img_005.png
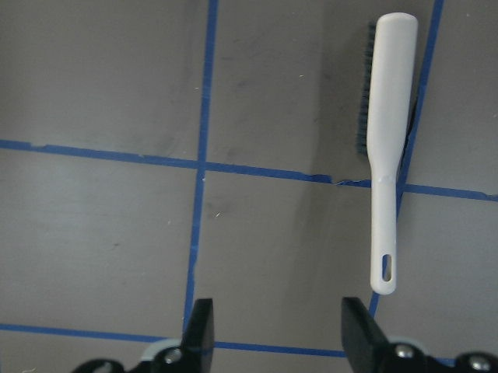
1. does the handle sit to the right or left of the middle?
right
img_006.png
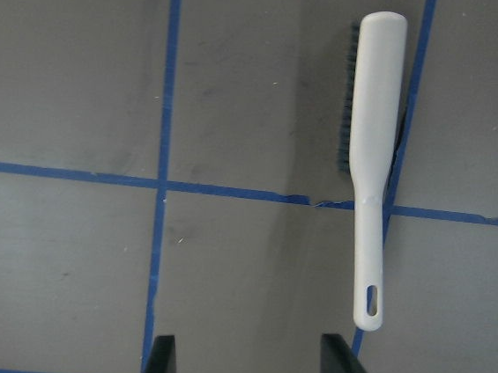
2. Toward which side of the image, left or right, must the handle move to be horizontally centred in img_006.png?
left
